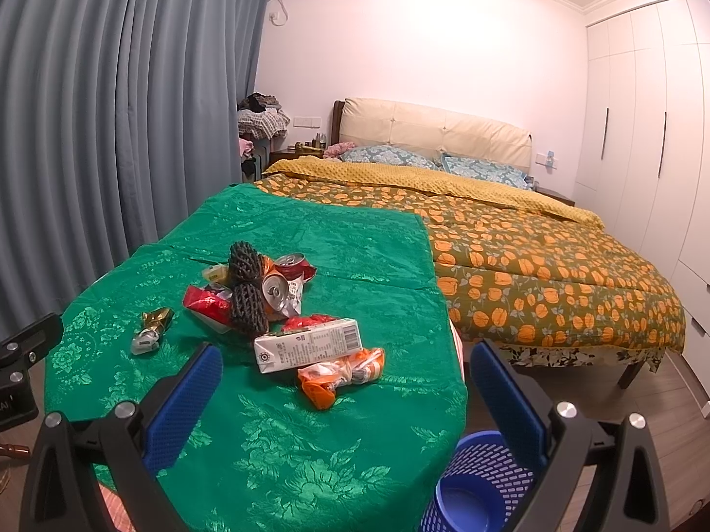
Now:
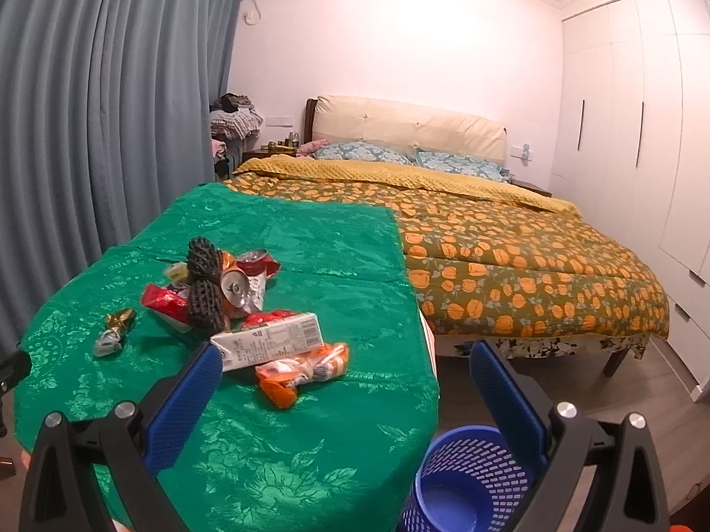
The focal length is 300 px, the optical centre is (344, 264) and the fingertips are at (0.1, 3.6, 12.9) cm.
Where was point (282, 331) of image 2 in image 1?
[325, 335]
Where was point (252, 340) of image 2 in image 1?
[295, 344]
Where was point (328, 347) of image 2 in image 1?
[366, 352]
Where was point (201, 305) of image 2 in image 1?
[245, 308]
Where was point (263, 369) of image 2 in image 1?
[305, 372]
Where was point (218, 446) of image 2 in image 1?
[259, 444]
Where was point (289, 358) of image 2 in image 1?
[329, 362]
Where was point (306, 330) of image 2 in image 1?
[347, 335]
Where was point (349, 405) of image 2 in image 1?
[384, 407]
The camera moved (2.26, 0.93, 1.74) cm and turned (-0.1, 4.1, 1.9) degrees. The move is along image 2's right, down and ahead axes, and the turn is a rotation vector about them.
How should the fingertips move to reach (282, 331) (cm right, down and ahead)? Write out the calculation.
In image 1: (325, 335)
Lens distortion: small
Without the rotation = (325, 335) rotated by (0.1, -4.1, -1.9) degrees = (306, 336)
Shift in x = 306 - 282 = 24 px
Pixels from centre = 306 - 344 = -38 px
Depth = (focal length × move right - pixels from centre × move ahead) / shift = (300 × 2.26 - (-38) × 1.74) / 24 = (678 - (-66.12)) / 24 = 744.12 / 24 = 31.0 cm
Right of the camera ≈ -6.6 cm
Down from the camera ≈ 7.1 cm
Offset = (right, down, depth) - fingertips = (-6.6, 7.1, 31.0) - (0.1, 3.6, 12.9) = (-6.7, 3.5, 18.1) cm
Between the fingers? no
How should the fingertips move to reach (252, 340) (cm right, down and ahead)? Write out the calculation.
In image 1: (295, 344)
Lens distortion: too large to triangulate
Depth by eye ≈ 29.3 cm
Right of the camera ≈ -9.5 cm
Down from the camera ≈ 7.9 cm
Offset = (right, down, depth) - fingertips = (-9.5, 7.9, 29.3) - (0.1, 3.6, 12.9) = (-9.6, 4.3, 16.4) cm
Between the fingers? no
